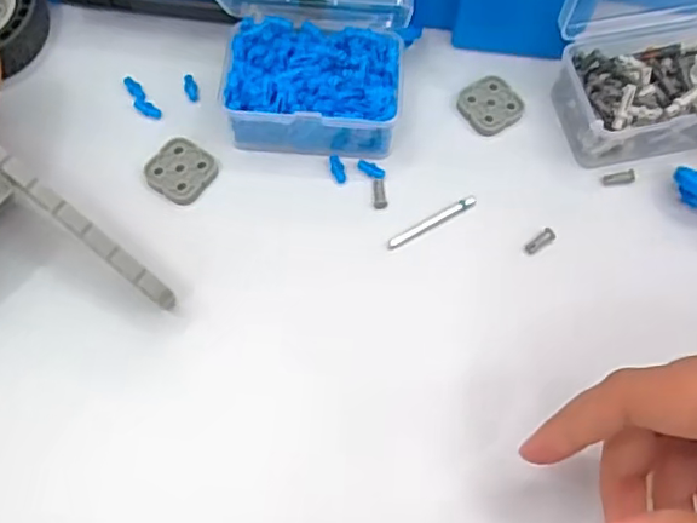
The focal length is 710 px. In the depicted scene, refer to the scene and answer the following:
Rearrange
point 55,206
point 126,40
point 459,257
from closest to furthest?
point 55,206 → point 459,257 → point 126,40

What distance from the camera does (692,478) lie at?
228mm

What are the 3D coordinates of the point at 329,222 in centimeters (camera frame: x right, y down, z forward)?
(-0.8, -1.7, 29.8)

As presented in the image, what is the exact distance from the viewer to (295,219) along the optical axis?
0.298m

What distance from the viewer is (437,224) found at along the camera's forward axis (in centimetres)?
29.7

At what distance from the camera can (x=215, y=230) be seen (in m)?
0.295

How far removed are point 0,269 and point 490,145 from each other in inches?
8.21

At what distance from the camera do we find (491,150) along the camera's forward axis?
0.310m

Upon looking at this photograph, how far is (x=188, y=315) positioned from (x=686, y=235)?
0.211 m

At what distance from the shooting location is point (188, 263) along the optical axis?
0.944ft

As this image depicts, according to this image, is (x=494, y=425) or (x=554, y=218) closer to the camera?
(x=494, y=425)

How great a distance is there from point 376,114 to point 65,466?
179 millimetres

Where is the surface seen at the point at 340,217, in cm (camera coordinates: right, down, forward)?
(-0.3, -1.9, 29.9)

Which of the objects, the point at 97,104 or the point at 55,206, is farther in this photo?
the point at 97,104

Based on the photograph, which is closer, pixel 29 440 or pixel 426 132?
pixel 29 440

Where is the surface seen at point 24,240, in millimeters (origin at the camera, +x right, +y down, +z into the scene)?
(-130, -9, 289)

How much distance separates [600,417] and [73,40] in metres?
0.279

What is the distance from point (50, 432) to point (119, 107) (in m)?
0.140

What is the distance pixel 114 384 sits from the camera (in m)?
0.274

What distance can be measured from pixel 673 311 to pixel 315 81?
176mm

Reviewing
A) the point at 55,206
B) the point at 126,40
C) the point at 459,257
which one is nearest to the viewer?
the point at 55,206

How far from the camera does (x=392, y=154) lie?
1.015 ft

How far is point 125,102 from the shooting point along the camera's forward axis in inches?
12.42
